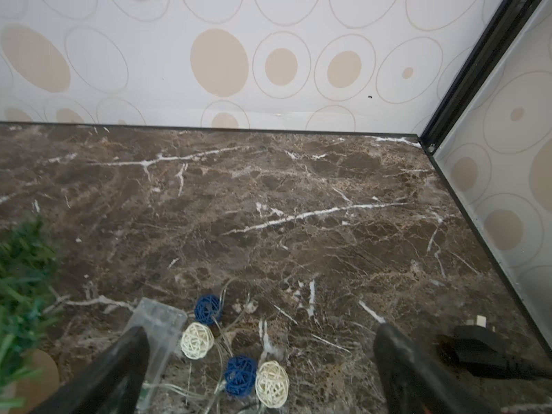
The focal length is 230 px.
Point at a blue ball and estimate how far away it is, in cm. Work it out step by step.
Position in the image: (242, 365)
Endpoints: (224, 373), (255, 378)
Span in pixels = sqrt((255 - 224)**2 + (378 - 373)**2) = 31 px
Real span ~ 2.7 cm
Distance from the camera = focal length * real span / span in pixels = 230 * 2.7 / 31 = 20.0 cm
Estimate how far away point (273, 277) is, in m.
0.280
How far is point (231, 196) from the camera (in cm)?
35.6
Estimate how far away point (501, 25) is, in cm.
33.4
